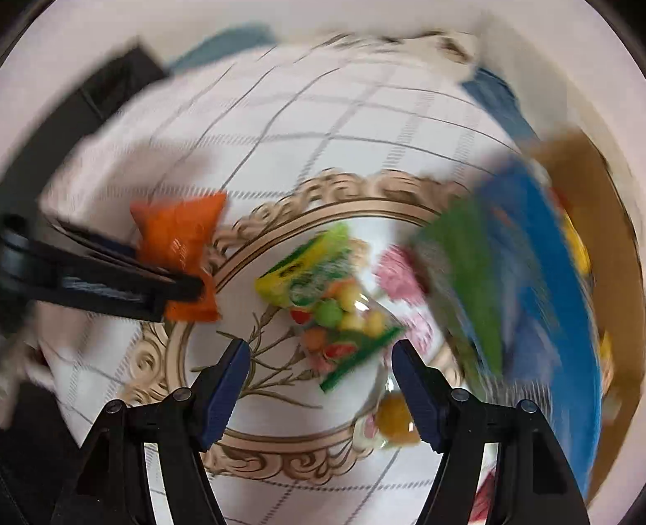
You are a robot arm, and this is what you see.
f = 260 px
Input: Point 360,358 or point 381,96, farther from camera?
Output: point 381,96
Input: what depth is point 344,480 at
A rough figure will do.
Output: 12 centimeters
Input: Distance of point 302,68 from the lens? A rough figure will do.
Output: 20 centimeters
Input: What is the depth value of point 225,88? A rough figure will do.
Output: 19 centimeters
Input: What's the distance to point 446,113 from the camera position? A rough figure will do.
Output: 20 centimeters
